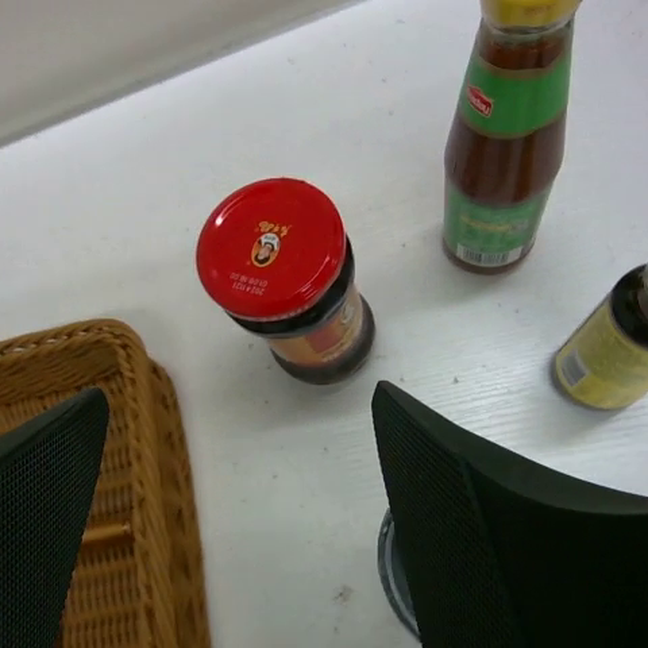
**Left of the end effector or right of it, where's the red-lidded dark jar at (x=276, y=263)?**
Right, I think.

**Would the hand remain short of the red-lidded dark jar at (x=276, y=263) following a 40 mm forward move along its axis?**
yes

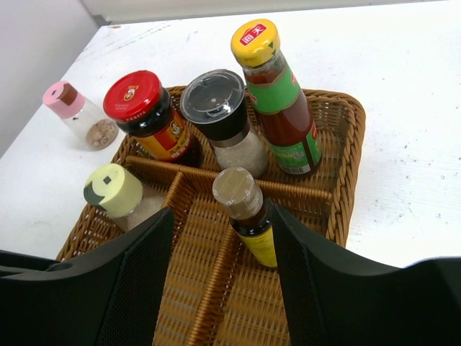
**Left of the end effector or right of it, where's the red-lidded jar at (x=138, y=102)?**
Left, I think.

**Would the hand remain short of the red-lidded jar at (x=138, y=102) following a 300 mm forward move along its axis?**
no

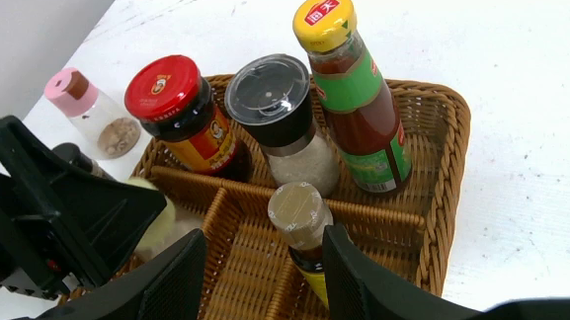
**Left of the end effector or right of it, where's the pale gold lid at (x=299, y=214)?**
Right, I think.

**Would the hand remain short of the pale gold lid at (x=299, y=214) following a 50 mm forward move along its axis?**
no

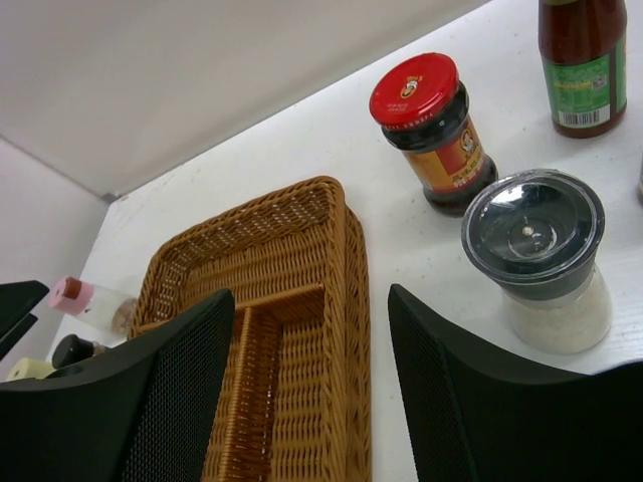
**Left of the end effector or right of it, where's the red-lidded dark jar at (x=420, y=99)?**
Right, I think.

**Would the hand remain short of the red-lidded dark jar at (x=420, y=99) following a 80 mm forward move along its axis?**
yes

